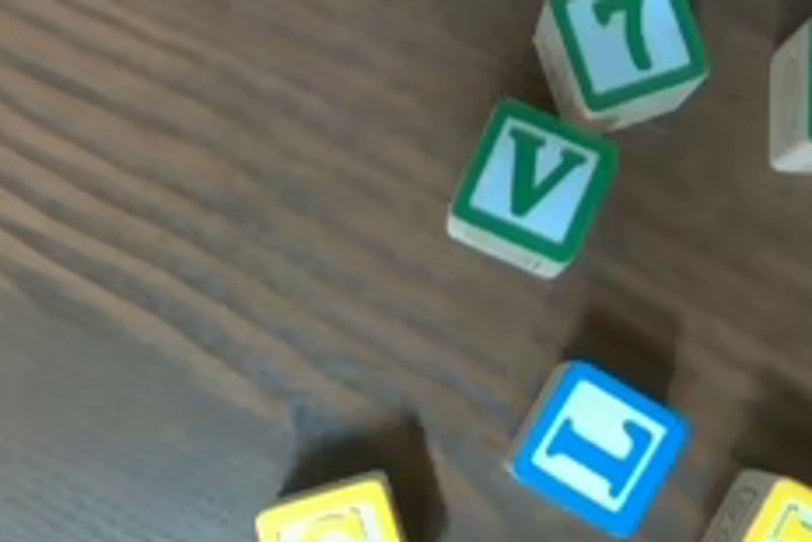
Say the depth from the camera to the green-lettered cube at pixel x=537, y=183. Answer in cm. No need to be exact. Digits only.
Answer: 26
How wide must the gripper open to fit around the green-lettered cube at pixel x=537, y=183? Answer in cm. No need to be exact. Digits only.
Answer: 3
